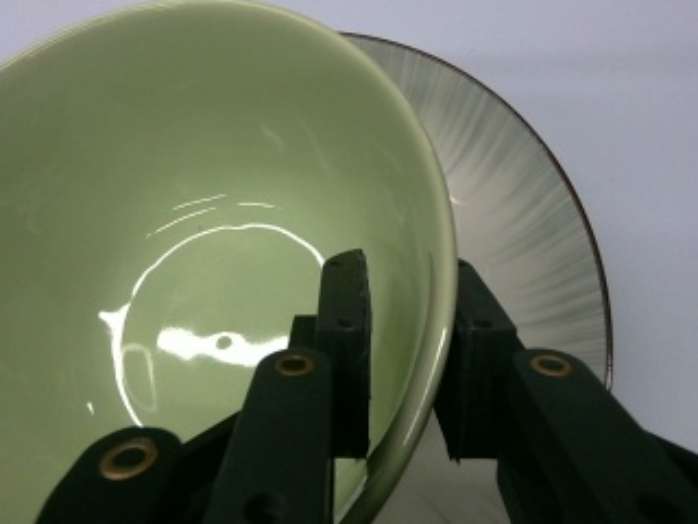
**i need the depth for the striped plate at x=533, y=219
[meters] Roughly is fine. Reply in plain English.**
The striped plate at x=533, y=219 is at a depth of 0.12 m.

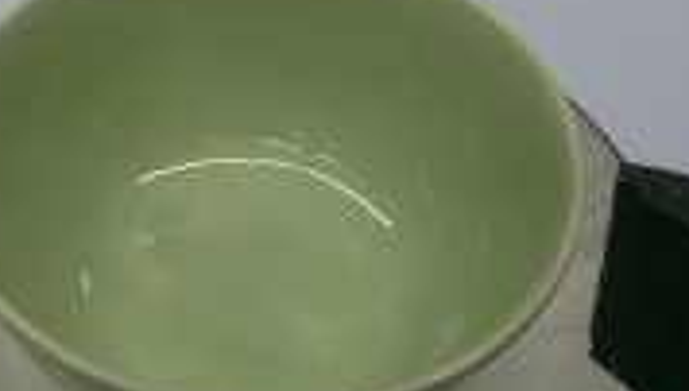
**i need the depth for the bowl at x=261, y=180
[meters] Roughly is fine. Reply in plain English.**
The bowl at x=261, y=180 is at a depth of 0.21 m.

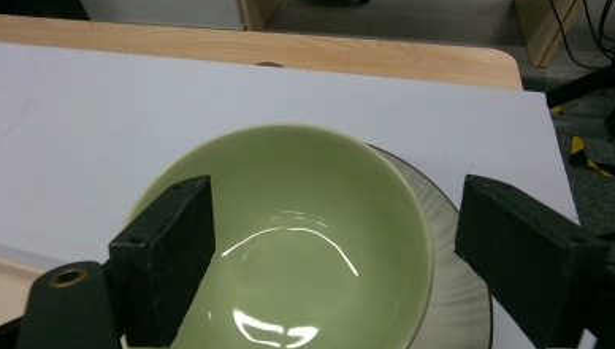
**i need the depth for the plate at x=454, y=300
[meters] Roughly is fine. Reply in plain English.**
The plate at x=454, y=300 is at a depth of 0.16 m.

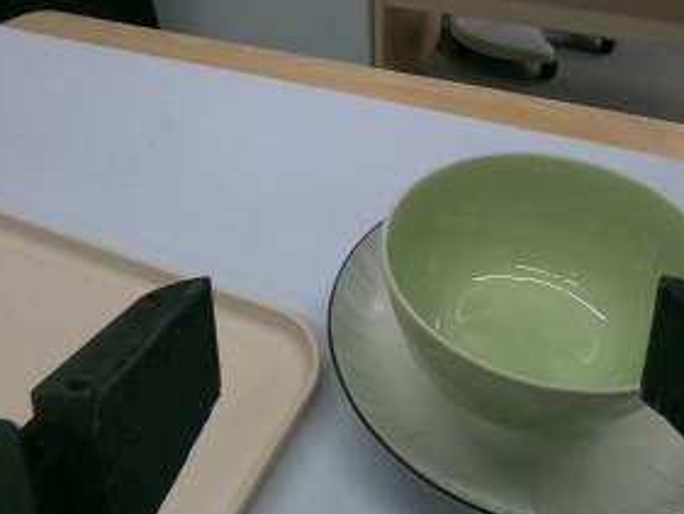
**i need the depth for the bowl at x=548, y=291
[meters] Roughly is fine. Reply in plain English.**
The bowl at x=548, y=291 is at a depth of 0.23 m.

